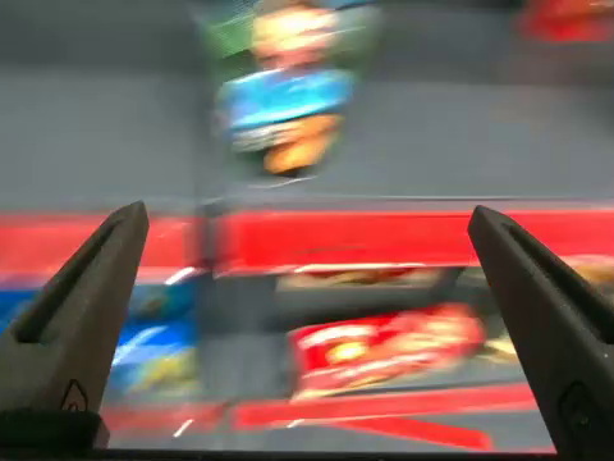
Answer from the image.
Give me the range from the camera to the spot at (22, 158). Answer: 25.1 centimeters or so.
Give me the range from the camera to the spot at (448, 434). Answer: 78.5 centimeters or so.
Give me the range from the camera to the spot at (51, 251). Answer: 23.8 centimeters or so.
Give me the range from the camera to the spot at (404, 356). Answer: 51.6 centimeters or so.
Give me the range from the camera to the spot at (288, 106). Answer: 22.2 centimeters or so.
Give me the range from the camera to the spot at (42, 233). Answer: 23.2 centimeters or so.
